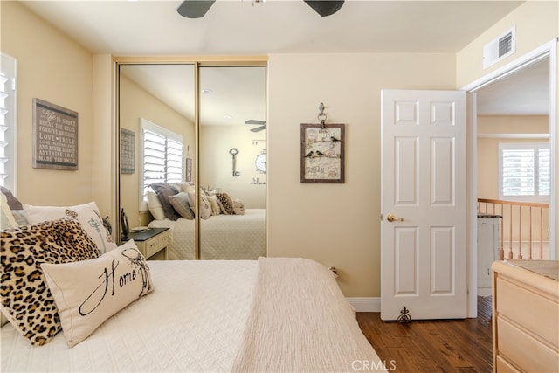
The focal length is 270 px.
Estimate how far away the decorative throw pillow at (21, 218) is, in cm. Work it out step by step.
Edges: (17, 210), (23, 225)
Actual size ~ 7.9 cm
Size in the image = sqrt((23 - 17)**2 + (225 - 210)**2) = 16 px
Distance = focal length * actual size / size in the image = 270 * 7.9 / 16 = 133.3 cm
